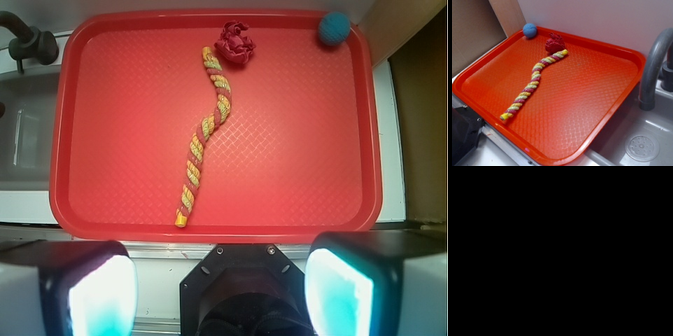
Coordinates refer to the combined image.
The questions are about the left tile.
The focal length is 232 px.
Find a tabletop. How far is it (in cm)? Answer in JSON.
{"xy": [393, 140], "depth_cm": 28.5}
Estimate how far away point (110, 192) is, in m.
0.281
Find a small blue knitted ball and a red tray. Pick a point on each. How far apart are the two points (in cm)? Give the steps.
Small blue knitted ball: pixel (335, 28), depth ≈ 27.2 cm
Red tray: pixel (302, 160), depth ≈ 28.2 cm
Gap in the image plane ≈ 17.1 cm
Depth gap = 28.2 - 27.2 = 1.0 cm
Distance = √(gap in the image plane² + depth gap²) = √(17.1² + 1.0²) = 17.1 cm
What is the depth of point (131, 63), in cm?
29.6
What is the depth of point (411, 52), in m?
0.256
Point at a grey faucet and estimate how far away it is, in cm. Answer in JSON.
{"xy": [28, 38], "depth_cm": 26.7}
